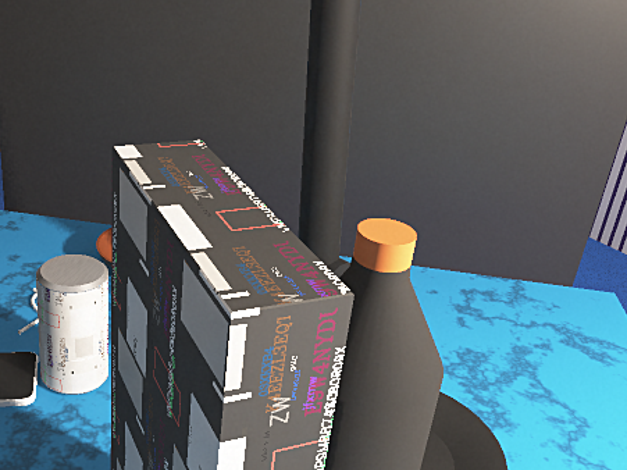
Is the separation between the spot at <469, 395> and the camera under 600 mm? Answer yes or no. no
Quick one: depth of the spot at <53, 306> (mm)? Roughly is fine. 671 mm
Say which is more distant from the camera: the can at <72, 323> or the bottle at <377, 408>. the can
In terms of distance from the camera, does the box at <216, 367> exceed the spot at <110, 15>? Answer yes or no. no
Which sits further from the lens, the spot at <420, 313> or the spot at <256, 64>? the spot at <256, 64>
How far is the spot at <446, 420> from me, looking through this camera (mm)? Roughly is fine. 752 mm
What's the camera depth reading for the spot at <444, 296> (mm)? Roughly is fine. 979 mm
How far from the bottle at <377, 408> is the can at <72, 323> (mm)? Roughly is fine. 370 mm
